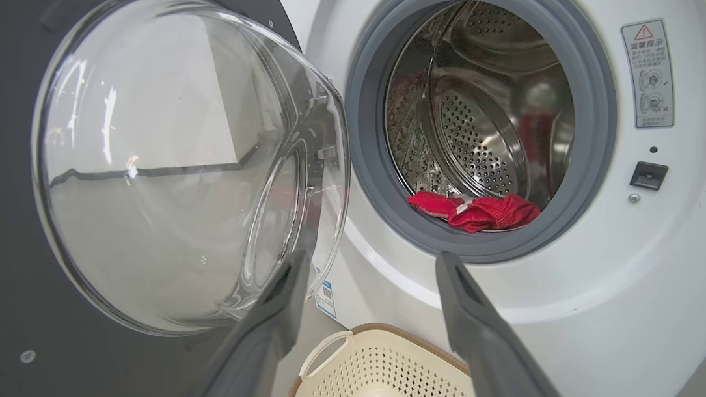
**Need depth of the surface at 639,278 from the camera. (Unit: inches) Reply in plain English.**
10.7 in or so.

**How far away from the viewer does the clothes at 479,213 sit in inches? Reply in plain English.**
I'd estimate 18.4 in.

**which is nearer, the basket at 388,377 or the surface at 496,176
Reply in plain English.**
the basket at 388,377

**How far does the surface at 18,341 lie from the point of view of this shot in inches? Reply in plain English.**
About 6.3 in from the camera.

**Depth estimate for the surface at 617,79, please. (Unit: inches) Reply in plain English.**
9.9 in, roughly.

